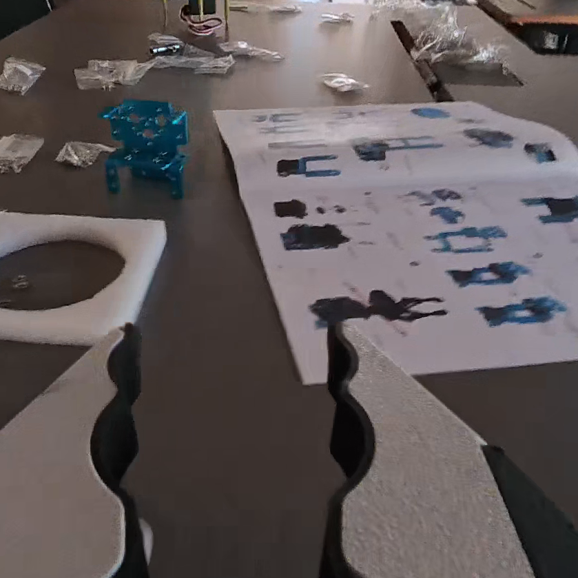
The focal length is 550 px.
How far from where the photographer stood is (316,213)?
414 millimetres

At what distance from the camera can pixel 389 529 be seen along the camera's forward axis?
2.95 inches

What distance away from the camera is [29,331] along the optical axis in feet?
0.894

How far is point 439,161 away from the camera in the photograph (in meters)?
0.479

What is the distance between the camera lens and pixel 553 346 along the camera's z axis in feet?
0.996

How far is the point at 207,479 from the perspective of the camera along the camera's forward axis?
21.4cm

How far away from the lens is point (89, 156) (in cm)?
46.5

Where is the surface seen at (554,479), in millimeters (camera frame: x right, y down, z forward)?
(109, 80, 229)

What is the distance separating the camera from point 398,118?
597 mm

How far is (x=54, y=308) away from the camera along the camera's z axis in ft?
0.928

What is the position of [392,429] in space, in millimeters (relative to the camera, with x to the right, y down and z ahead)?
(18, 25, 95)
